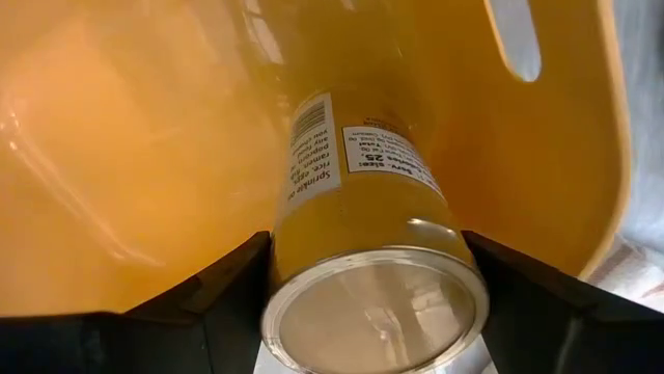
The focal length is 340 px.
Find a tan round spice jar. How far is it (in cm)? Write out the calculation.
Pixel: (364, 208)
Edge pixels: (273, 232), (458, 232)
Size in the image = 458 - 273 = 185 px
True size ≈ 4.9 cm
Depth = focal length · true size / size in the image = 340 · 4.9 / 185 = 9.0 cm
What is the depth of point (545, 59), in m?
0.09
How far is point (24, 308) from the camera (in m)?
0.18
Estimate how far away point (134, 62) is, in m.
0.19
